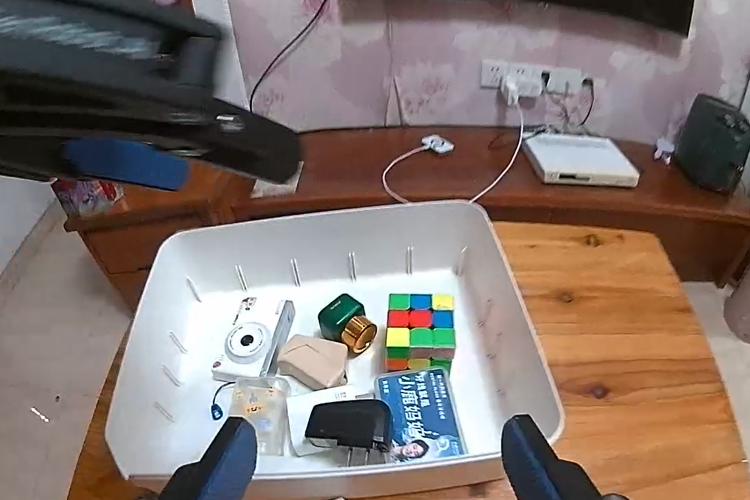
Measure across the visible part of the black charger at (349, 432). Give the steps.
Actual span ≈ 5.8 cm
Opposite edges: (305, 434), (389, 431)
Span in pixels = √((389 - 305)² + (434 - 431)²) = 84 px
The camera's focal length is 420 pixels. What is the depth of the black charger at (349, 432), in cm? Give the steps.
Depth = focal length × actual span / span in pixels = 420 × 5.8 / 84 = 29.0 cm
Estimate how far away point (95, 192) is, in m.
0.855
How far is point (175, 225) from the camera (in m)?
0.935
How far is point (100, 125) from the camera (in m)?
0.067
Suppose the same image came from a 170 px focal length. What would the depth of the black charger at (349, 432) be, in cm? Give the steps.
Depth = focal length × actual span / span in pixels = 170 × 5.8 / 84 = 11.7 cm
